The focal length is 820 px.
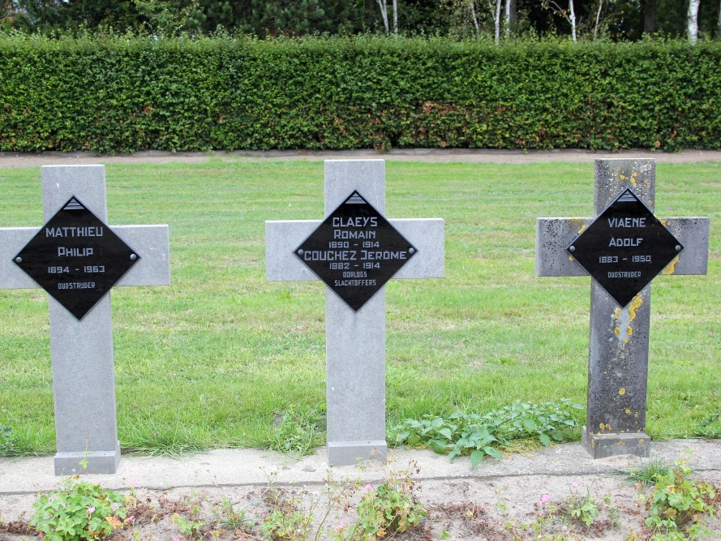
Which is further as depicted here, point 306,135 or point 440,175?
point 306,135

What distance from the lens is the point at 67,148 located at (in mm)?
17445

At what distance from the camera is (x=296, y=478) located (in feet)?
12.2

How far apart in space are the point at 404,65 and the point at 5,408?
47.7ft

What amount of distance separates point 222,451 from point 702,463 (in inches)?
89.9

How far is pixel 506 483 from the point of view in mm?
3666

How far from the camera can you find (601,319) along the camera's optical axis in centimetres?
396

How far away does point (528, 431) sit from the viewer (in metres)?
4.15

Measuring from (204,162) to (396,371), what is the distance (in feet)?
40.1

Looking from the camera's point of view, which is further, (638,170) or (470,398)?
(470,398)

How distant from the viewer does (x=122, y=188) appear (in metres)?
13.4

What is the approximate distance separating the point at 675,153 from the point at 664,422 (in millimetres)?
15872

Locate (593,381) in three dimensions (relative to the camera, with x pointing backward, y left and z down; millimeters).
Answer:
(-4005, -1133, 541)

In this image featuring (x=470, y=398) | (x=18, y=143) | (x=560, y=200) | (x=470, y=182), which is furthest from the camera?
(x=18, y=143)

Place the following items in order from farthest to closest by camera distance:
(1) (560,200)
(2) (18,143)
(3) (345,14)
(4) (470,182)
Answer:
(3) (345,14), (2) (18,143), (4) (470,182), (1) (560,200)

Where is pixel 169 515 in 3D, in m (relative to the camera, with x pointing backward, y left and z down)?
(-3.36, 0.78, 1.00)

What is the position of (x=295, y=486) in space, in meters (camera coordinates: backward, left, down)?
(-3.64, 0.29, 0.96)

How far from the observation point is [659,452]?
4.00 meters

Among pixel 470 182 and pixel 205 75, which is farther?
pixel 205 75

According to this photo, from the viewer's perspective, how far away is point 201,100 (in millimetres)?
17400

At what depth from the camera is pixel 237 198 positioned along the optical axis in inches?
499

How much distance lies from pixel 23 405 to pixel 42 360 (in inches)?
34.4

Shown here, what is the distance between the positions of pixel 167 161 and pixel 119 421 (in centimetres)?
1306
